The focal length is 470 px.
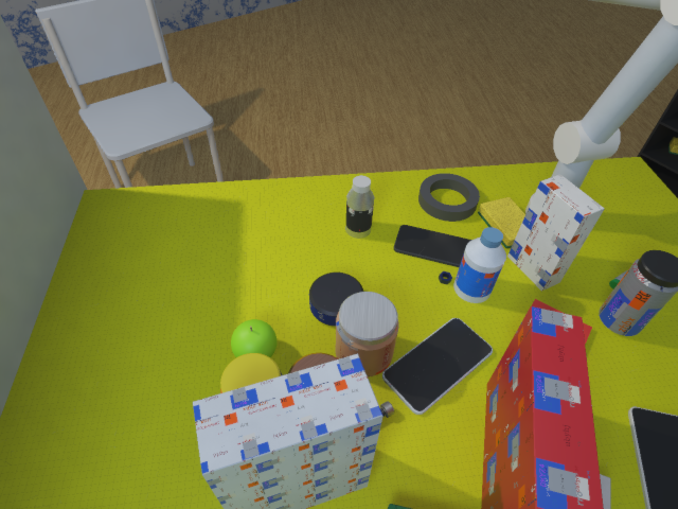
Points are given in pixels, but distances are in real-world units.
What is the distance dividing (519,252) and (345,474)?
0.478 m

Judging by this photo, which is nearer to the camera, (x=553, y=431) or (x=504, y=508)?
(x=553, y=431)

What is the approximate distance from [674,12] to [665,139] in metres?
1.712

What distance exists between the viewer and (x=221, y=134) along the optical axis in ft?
8.674

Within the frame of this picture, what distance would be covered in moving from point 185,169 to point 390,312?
6.810 feet

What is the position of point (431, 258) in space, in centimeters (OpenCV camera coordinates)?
(16.0, 0.6, 80.3)

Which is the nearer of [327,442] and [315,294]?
[327,442]

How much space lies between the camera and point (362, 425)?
1.338 feet

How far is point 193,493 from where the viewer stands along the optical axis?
0.555m

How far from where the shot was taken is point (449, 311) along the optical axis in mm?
739

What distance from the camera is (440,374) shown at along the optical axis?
25.82 inches

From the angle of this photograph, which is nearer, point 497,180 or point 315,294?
point 315,294

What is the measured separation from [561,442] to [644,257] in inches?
13.99

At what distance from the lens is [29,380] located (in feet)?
2.123

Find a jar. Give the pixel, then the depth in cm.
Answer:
(641, 293), 64.4 cm

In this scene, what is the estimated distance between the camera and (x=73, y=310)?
0.726m

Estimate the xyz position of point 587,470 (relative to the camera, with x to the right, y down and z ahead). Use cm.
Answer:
(21.4, 18.5, 40.1)

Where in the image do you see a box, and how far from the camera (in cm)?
(290, 438), 39.1 cm

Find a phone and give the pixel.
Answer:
[436, 365]

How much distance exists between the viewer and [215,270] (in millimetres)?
784
